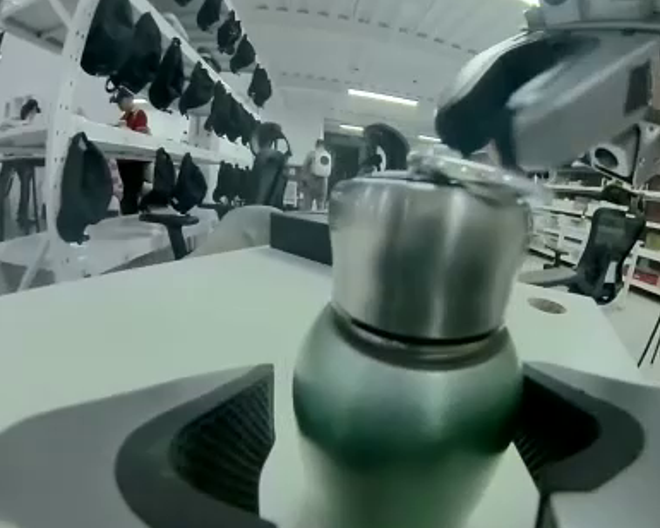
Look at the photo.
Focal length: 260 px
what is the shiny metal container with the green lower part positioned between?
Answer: the two gripper fingers
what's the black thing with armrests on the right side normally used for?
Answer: sitting on
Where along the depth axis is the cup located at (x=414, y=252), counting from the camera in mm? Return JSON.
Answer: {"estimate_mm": 63}
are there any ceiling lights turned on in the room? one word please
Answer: yes
